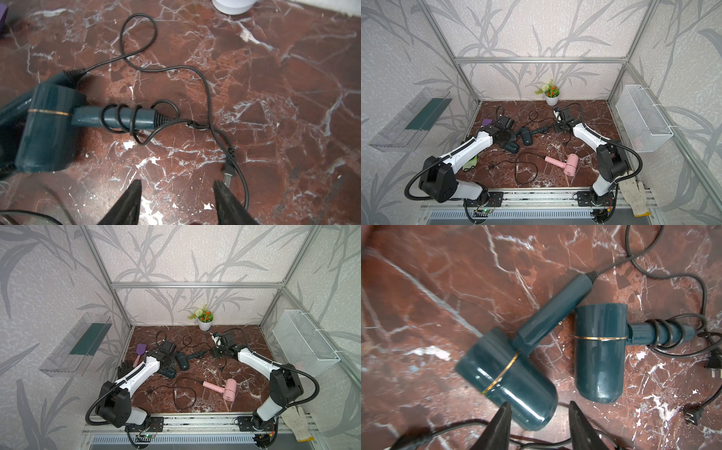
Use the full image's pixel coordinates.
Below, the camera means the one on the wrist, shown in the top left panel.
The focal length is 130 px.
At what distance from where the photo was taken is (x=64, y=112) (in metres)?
0.197

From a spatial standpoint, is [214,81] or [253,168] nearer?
[253,168]

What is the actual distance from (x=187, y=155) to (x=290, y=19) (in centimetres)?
31.1

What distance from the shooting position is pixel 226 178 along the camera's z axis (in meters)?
0.192

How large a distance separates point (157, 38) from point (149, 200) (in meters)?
0.282

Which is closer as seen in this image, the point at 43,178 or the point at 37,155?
the point at 37,155

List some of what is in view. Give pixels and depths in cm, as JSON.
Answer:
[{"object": "plug", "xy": [227, 174], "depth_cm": 19.0}]

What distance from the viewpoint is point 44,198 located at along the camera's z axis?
0.712ft

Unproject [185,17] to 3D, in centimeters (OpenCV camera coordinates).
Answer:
(1.9, -18.9, 26.8)

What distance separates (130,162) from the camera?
21.6 centimetres

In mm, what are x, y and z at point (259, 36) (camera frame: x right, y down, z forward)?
(161, -138, 243)

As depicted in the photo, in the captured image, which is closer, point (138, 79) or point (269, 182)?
point (269, 182)

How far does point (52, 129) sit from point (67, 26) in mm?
247

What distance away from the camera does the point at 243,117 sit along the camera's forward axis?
0.704 ft

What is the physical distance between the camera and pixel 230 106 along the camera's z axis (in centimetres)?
22.0

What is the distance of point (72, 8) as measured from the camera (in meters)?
0.305

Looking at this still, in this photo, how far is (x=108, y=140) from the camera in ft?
0.749

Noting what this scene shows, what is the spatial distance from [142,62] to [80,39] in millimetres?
159
